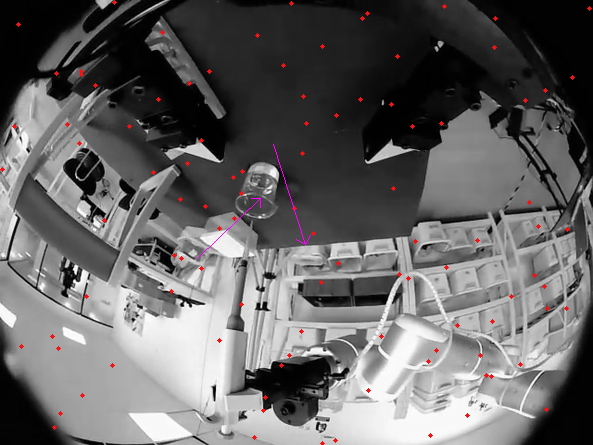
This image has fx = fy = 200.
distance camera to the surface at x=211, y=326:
7.8ft
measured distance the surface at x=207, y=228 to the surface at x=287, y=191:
0.8ft
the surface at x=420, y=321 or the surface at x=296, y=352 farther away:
The surface at x=296, y=352
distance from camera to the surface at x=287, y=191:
1.3ft
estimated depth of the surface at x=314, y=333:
4.7ft
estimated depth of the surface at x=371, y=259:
6.0ft
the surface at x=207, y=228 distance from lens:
1.6ft
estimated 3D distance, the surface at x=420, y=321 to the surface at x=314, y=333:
4.4ft
